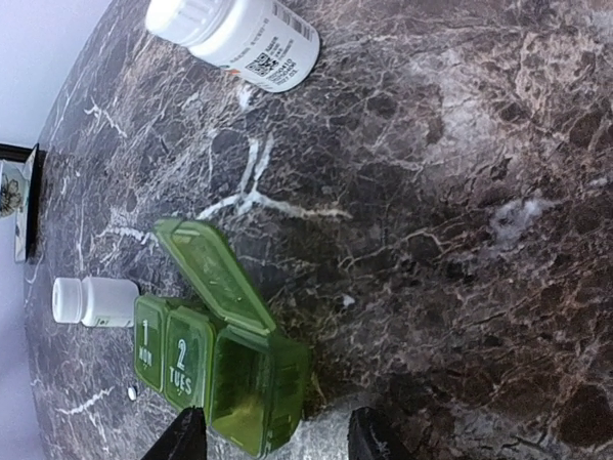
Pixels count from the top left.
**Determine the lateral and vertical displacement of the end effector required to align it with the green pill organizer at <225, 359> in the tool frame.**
1.7 cm left and 0.5 cm up, roughly.

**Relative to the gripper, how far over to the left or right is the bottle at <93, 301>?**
10.0 cm left, roughly.

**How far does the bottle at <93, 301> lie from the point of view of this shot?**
Maybe 17.3 cm.

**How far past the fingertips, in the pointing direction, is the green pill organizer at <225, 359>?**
That'd be 2.3 cm.

